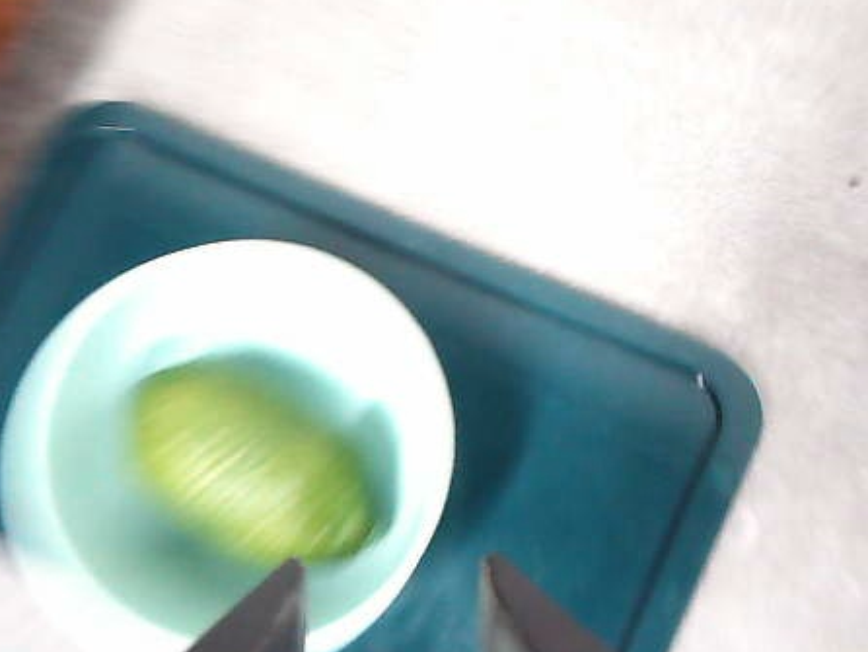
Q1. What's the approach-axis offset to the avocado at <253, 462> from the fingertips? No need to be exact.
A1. 11 cm

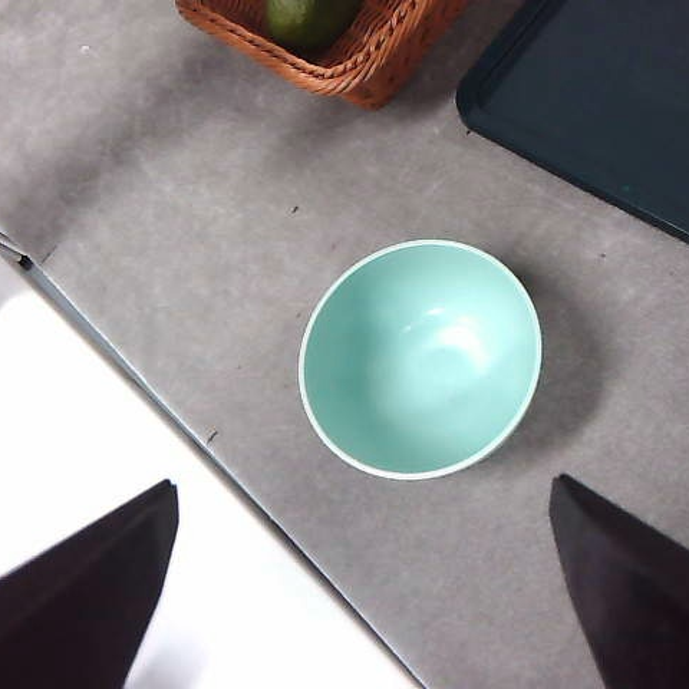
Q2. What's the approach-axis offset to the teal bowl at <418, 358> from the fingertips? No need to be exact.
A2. 23 cm

